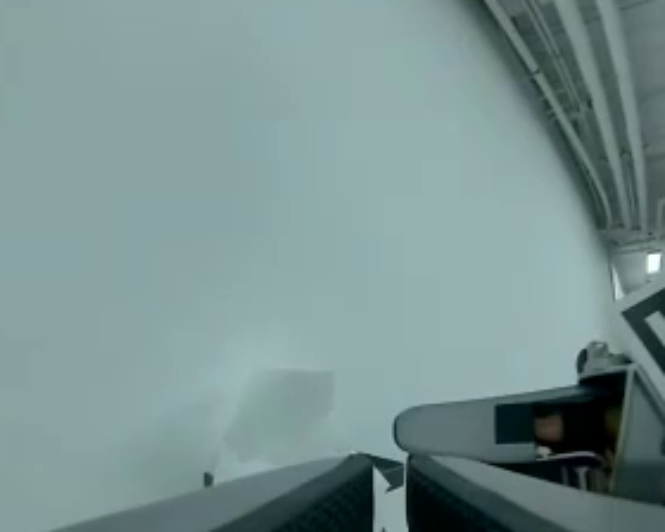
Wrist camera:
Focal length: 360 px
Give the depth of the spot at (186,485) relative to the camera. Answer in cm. 27.5 cm
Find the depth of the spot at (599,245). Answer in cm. 297.8 cm
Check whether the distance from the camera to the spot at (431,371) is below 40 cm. nope
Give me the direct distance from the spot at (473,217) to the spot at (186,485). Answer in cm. 75.6 cm
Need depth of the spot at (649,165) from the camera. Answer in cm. 237.3 cm
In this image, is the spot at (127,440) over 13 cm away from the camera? yep
